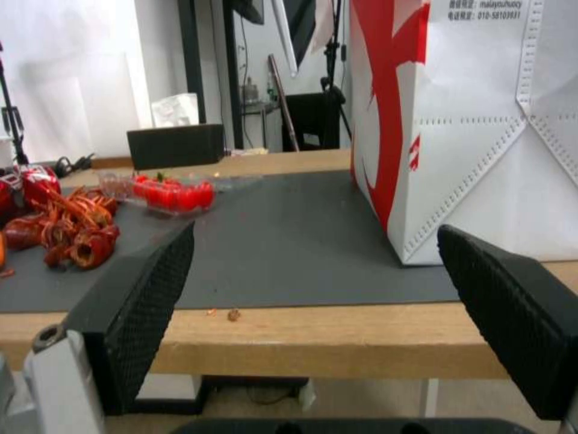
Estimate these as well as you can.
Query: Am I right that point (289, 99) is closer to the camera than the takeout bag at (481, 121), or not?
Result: no
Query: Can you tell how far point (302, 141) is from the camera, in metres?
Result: 2.793
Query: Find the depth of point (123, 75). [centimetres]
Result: 79.6
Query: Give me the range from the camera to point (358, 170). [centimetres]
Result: 40.3
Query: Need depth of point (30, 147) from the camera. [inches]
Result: 36.3
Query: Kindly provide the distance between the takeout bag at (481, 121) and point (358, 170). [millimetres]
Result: 192
